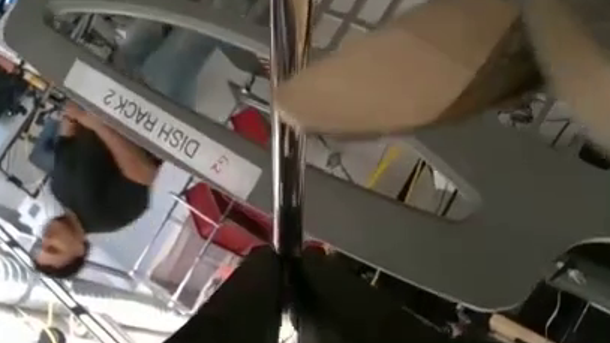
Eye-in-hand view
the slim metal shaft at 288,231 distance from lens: 0.3 ft
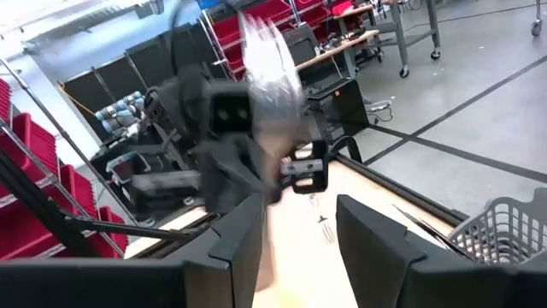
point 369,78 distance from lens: 13.5 ft
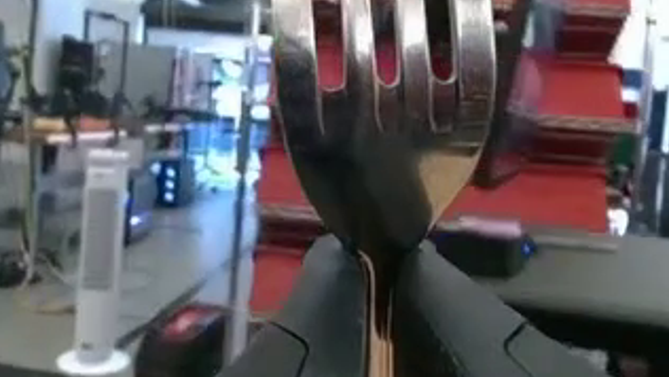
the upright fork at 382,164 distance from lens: 0.3 ft
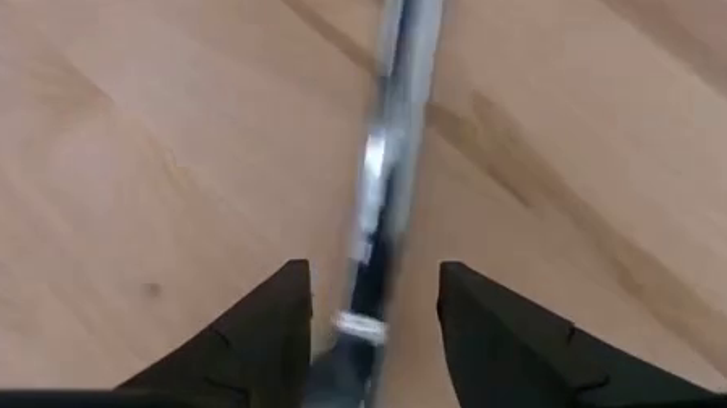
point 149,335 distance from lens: 0.4 ft
